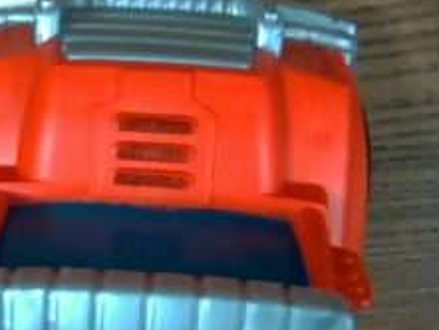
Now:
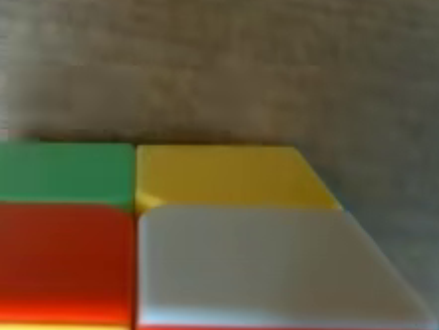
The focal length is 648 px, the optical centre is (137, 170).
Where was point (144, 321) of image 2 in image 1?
out of view
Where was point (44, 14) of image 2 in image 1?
out of view
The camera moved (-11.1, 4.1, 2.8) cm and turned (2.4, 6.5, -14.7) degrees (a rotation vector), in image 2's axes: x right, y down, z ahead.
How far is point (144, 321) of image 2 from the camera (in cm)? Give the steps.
Match in image 1: out of view, so can't triangulate
Depth by eye ≈ 5.5 cm
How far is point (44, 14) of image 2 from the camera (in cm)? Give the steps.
Match in image 1: out of view, so can't triangulate
Depth by eye ≈ 10.1 cm
